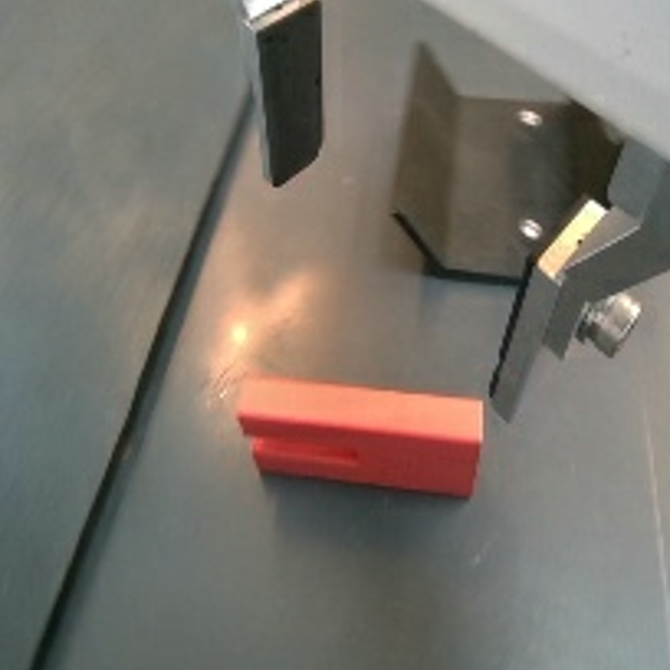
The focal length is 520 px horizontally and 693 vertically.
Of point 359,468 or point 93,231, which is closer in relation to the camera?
point 359,468

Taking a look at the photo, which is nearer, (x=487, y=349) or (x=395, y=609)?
(x=395, y=609)

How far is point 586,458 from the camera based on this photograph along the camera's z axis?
0.229 m

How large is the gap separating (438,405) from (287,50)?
11.3 centimetres

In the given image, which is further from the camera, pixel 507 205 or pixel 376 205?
pixel 376 205

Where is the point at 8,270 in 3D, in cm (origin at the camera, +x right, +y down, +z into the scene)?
(-15.0, -2.2, 24.2)

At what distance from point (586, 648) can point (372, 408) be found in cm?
11.0

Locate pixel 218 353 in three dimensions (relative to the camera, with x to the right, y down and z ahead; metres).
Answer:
(-0.062, 0.008, 0.281)

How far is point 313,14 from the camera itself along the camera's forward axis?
15.2 cm

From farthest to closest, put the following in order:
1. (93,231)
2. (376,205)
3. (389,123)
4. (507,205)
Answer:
(389,123)
(376,205)
(507,205)
(93,231)

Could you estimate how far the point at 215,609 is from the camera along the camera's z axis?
0.715 feet

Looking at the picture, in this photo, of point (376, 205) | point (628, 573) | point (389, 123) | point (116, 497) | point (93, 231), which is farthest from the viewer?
point (389, 123)

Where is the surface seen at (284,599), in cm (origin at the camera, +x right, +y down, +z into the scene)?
(-2.1, 8.5, 21.6)

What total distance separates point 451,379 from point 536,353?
0.148 metres

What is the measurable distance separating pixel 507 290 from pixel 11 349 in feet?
0.799

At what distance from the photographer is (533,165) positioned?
31.1cm

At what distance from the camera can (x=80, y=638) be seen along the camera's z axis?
21.8 cm

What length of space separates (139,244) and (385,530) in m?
0.175

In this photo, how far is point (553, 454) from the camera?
23.2cm

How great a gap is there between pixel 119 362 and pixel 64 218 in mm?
61

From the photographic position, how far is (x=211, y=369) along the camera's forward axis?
276 mm

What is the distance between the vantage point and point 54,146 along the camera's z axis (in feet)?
0.893

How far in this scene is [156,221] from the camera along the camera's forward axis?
29.6 cm
